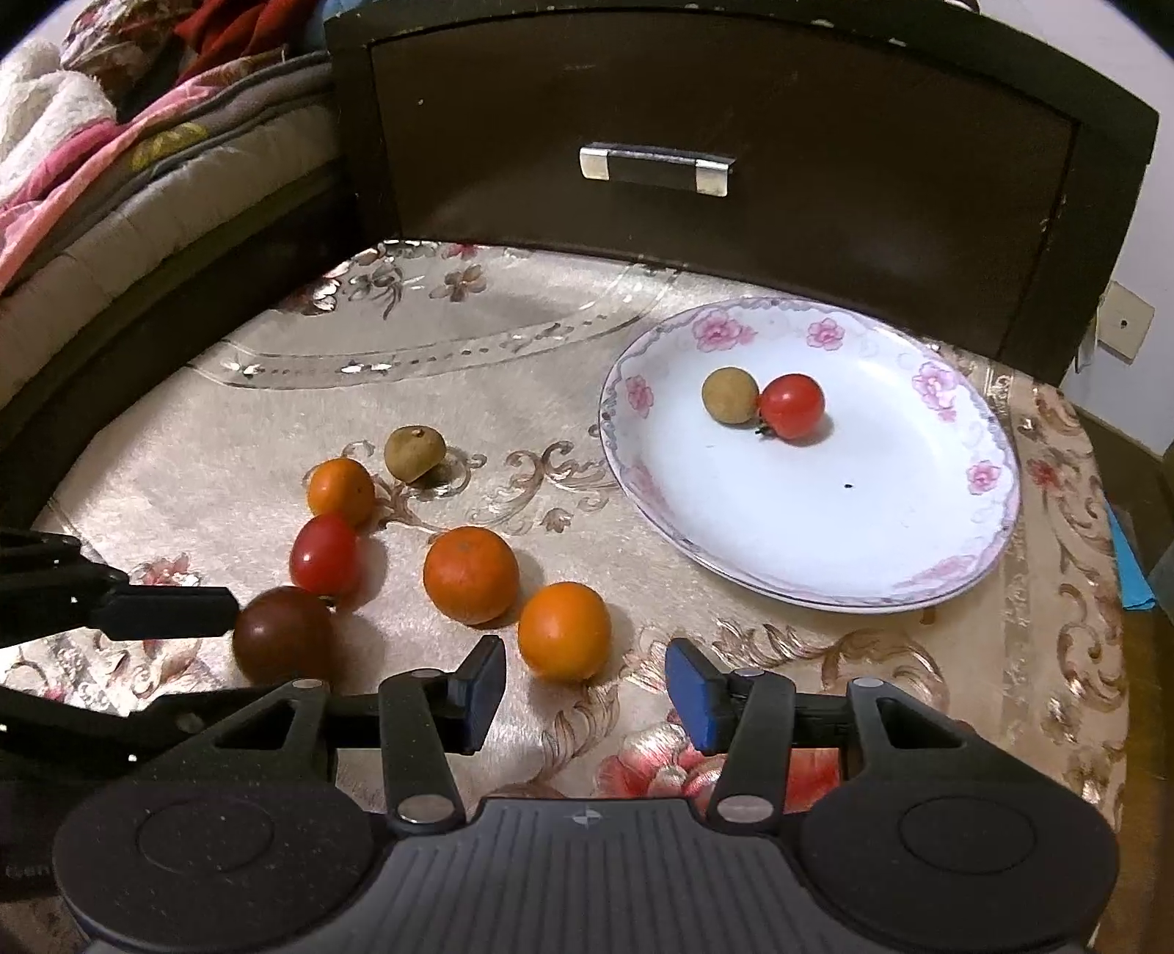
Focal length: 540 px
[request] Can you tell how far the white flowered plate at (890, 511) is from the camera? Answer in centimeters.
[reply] Its depth is about 20.0 cm.
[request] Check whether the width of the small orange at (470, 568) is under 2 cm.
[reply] No.
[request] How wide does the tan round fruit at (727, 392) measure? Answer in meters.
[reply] Just about 0.025 m.
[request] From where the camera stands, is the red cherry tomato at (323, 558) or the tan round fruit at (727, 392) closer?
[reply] The closer one is the red cherry tomato.
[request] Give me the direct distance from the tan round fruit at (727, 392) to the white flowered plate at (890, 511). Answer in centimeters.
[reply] Best guess: 8.7 cm.
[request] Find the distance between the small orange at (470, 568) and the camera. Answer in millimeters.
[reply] Close to 182 mm.
